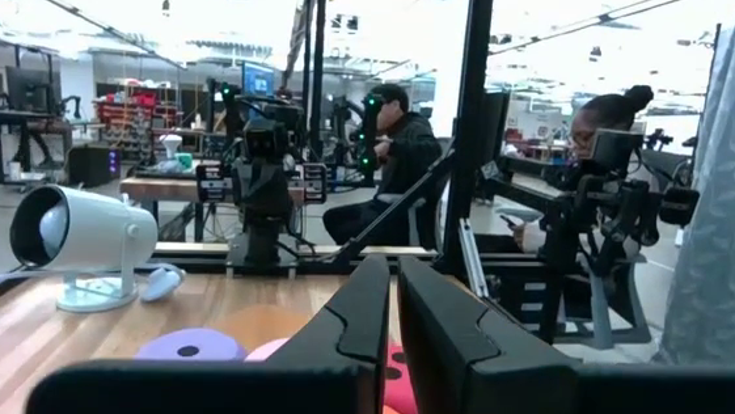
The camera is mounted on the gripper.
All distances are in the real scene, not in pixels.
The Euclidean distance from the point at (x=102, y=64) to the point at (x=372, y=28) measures two hundred fifty-eight centimetres.
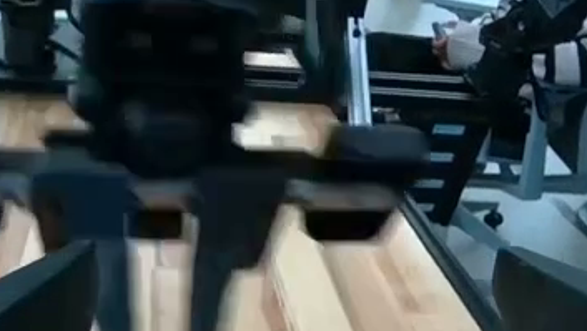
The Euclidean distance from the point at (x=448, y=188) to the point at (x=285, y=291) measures fifty-two centimetres.
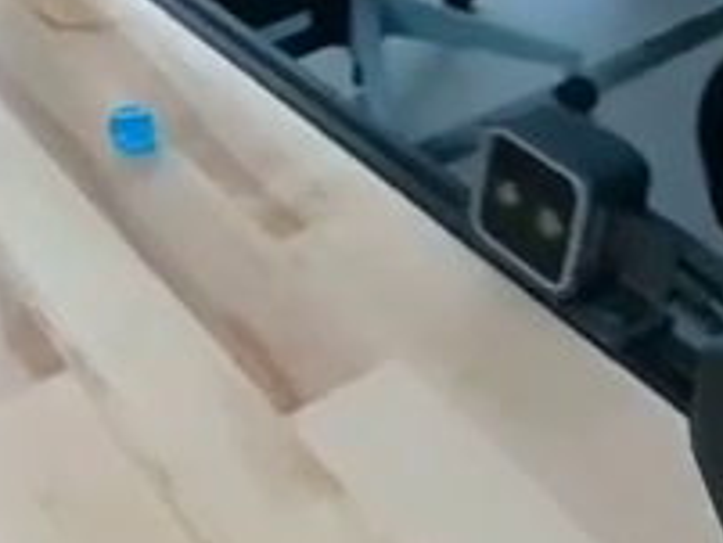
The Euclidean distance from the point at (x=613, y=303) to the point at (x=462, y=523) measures ten centimetres.
